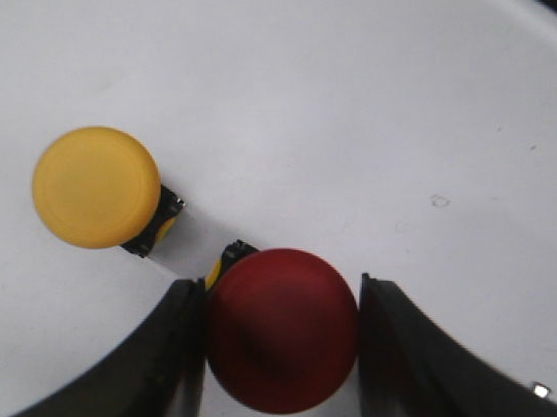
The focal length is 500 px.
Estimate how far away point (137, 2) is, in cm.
24.5
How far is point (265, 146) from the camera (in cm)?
24.4
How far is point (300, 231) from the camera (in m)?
0.241
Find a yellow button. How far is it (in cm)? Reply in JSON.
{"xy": [96, 177], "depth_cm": 15.8}
